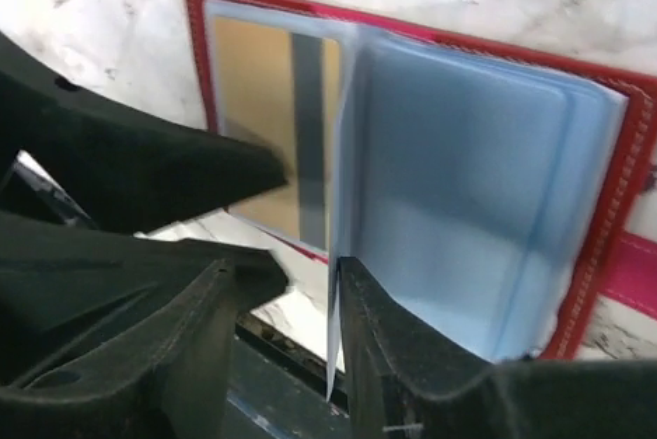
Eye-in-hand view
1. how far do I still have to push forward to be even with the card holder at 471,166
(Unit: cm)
3 centimetres
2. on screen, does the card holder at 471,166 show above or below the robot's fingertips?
above
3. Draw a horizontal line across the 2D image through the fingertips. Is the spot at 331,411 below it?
yes
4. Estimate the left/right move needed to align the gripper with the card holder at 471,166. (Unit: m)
right by 0.05 metres
